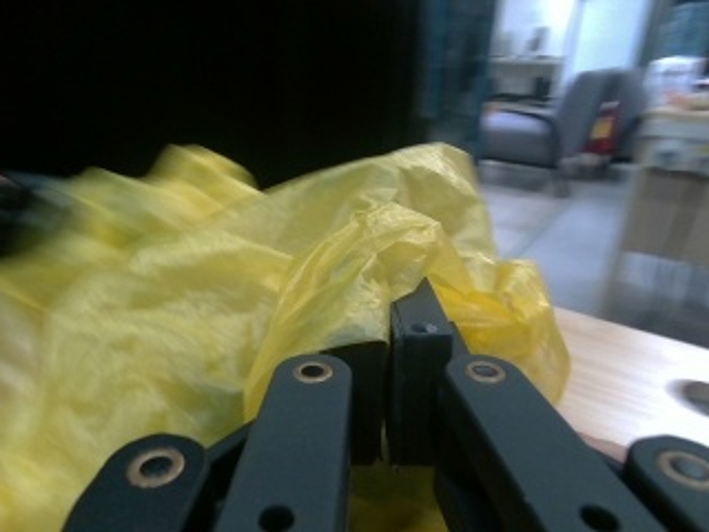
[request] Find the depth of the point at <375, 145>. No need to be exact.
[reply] 58 in
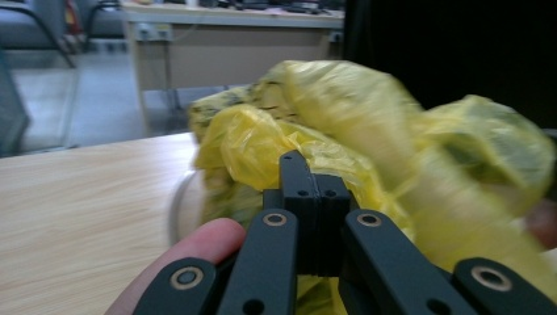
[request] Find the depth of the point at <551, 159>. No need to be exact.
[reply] 4 in
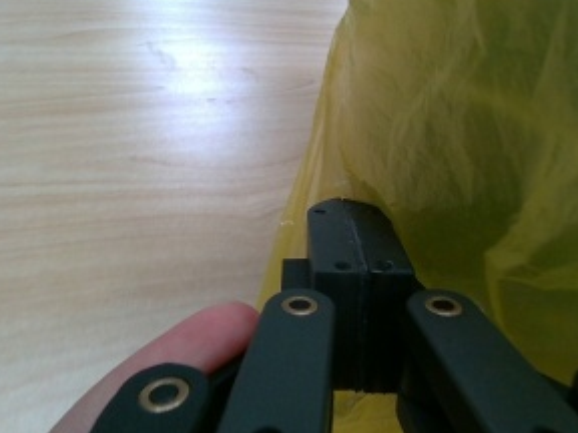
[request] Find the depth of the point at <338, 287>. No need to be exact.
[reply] 3 in
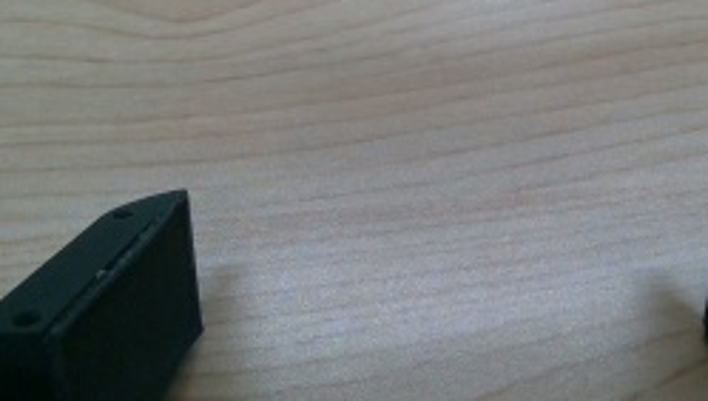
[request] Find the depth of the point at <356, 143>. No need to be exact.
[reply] 5 in
